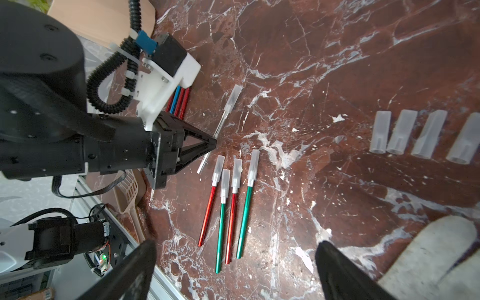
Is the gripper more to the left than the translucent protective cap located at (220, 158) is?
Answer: no
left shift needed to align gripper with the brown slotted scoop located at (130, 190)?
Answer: yes
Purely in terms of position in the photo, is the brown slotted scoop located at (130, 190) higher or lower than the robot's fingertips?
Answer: higher
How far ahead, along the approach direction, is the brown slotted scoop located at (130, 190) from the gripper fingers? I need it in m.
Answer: around 0.266 m
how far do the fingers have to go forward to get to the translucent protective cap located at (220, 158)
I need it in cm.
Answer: around 17.8 cm
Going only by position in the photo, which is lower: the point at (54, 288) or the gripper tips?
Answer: the point at (54, 288)
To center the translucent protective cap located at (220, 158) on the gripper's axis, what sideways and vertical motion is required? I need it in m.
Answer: 0.024 m left, then 0.046 m down
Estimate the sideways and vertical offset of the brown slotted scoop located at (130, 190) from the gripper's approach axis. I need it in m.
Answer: 0.256 m left, then 0.177 m down
